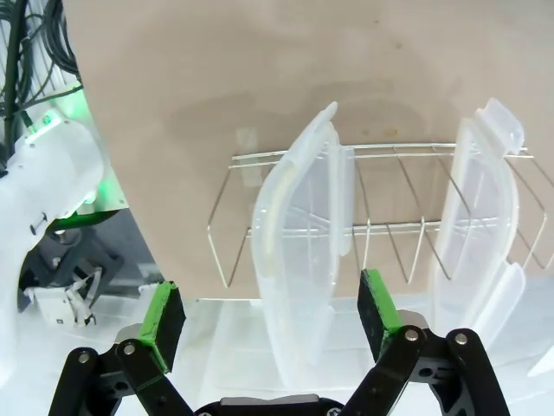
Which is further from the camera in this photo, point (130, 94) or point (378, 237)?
point (378, 237)

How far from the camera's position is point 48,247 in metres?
1.876

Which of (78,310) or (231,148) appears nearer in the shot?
(231,148)

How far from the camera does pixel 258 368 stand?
1388mm

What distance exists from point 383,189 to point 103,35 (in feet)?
1.023

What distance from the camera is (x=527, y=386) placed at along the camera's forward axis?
1.004 metres

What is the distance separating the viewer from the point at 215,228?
1.135 feet

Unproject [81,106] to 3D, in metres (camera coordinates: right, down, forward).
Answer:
(-0.318, -0.172, 0.413)

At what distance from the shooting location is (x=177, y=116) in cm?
27.8

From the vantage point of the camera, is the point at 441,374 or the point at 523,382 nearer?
the point at 441,374

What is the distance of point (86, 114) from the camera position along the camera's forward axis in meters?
0.422

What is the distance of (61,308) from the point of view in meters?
1.385

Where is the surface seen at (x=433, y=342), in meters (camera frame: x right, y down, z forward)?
(0.052, 0.044, 0.092)

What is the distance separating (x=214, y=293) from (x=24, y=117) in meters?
0.442

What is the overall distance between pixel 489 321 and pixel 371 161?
0.175 meters

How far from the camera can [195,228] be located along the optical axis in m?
0.351

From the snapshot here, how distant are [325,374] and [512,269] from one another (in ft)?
4.445
